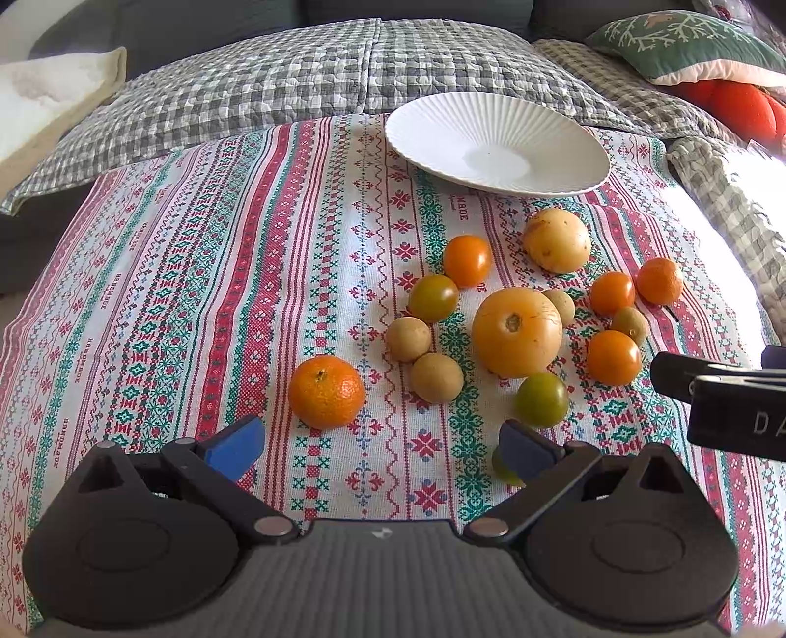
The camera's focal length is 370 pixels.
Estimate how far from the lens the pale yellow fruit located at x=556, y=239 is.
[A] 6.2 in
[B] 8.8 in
B
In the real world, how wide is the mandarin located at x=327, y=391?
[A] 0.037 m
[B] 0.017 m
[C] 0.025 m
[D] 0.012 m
A
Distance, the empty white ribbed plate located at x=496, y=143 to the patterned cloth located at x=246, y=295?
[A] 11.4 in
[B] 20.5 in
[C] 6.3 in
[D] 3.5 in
A
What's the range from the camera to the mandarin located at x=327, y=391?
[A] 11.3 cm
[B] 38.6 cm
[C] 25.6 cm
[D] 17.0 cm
D
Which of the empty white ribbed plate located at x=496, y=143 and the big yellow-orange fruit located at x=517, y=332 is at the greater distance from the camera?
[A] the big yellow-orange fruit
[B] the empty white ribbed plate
B
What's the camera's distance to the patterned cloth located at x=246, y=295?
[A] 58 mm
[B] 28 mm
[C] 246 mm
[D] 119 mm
C
